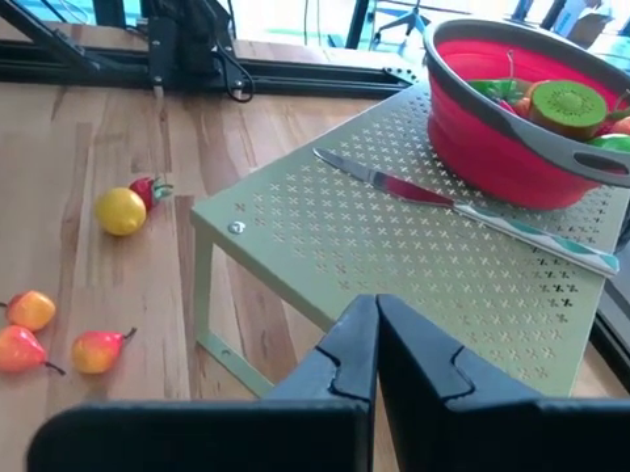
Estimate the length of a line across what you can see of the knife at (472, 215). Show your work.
Physical span ≈ 21.7 cm
Edges: (326, 162), (619, 269)
Apparent span = √((619 - 326)² + (269 - 162)²) = 312 px
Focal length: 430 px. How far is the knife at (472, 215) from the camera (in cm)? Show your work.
Depth = focal length × physical span / apparent span = 430 × 21.7 / 312 = 29.9 cm
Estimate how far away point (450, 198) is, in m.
0.32
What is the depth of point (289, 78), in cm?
68.0
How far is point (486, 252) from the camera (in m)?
0.29
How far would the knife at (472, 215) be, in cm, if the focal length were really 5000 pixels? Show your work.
Depth = focal length × physical span / apparent span = 5000 × 21.7 / 312 = 347.8 cm
